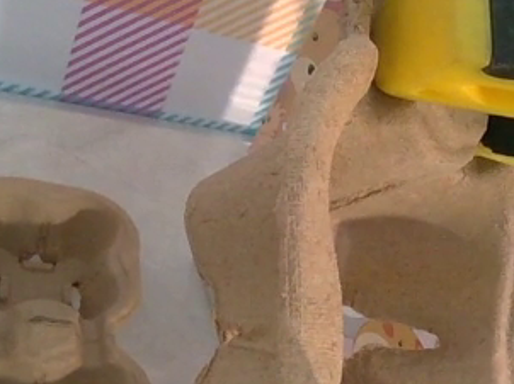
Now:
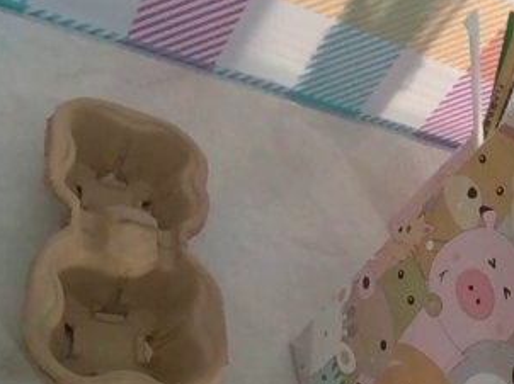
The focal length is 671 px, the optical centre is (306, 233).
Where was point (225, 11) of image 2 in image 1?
[163, 54]
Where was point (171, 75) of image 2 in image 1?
[109, 131]
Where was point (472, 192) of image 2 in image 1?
moved
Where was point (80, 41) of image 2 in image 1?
[5, 106]
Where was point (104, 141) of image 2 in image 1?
[21, 222]
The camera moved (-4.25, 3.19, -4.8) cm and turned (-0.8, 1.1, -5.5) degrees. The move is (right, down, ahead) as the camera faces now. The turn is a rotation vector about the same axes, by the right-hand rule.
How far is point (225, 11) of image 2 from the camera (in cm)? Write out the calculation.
Same point in image 1: (163, 54)
Lens distortion: small
Corrected for the turn = (163, 54) rotated by (0.8, -1.1, 5.5) degrees = (167, 30)
Parallax in x = 167 - 225 = -58 px
Pixels from centre = 167 - 306 = -139 px
Depth = (focal length × move right - pixels from centre × move ahead) / parallax = (671 × (-4.25) - (-139) × (-4.8)) / (-58) = (-2851.75 - 667.2) / (-58) = -3518.95 / (-58) = 60.7 cm
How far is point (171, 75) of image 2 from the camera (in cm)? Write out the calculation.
Same point in image 1: (109, 131)
Lens distortion: small
Corrected for the turn = (109, 131) rotated by (0.8, -1.1, 5.5) degrees = (106, 102)
Parallax in x = 106 - 171 = -65 px
Pixels from centre = 106 - 306 = -200 px
Depth = (focal length × move right - pixels from centre × move ahead) / parallax = (671 × (-4.25) - (-200) × (-4.8)) / (-65) = (-2851.75 - 960) / (-65) = -3811.75 / (-65) = 58.6 cm
